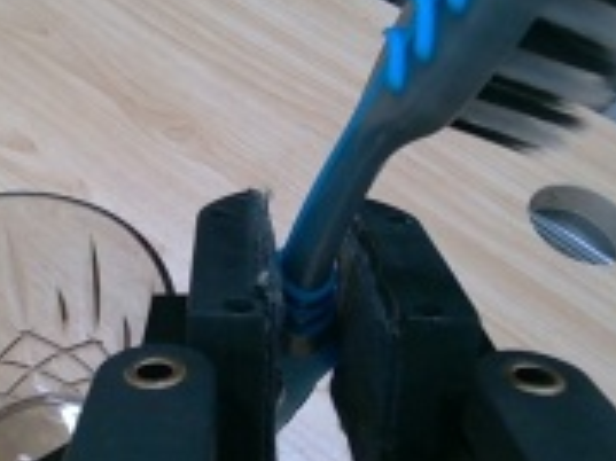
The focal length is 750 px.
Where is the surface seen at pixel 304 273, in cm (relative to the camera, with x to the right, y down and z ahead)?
(-0.1, 0.5, 9.2)

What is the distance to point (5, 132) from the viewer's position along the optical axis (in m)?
0.341

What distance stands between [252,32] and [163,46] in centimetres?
5.3

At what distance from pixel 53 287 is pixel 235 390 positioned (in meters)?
0.152

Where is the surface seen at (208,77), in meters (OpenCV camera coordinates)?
(-0.053, -0.081, 0.391)

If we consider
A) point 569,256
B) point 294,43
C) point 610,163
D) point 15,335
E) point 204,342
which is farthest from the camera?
point 294,43

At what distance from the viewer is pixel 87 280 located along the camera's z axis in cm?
20.8

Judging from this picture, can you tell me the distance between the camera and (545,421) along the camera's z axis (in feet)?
0.218

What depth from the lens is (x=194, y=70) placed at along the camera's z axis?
1.291 feet

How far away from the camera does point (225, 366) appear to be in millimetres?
77

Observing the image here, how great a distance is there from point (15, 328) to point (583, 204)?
27.0 cm

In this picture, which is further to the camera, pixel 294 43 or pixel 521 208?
pixel 294 43

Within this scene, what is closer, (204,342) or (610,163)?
(204,342)

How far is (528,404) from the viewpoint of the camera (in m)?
0.069

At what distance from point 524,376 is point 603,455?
0.52 inches

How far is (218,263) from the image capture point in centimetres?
8.6

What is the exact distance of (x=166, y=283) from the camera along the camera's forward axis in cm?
17.7

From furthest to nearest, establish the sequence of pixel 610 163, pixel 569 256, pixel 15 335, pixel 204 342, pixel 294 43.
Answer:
pixel 294 43
pixel 610 163
pixel 569 256
pixel 15 335
pixel 204 342

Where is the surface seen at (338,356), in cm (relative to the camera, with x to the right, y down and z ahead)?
(0.4, 1.6, 9.7)

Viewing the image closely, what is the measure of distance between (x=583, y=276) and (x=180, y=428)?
305 millimetres

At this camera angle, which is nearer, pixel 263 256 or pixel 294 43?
pixel 263 256

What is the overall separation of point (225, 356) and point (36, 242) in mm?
137

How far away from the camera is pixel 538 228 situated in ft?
1.170
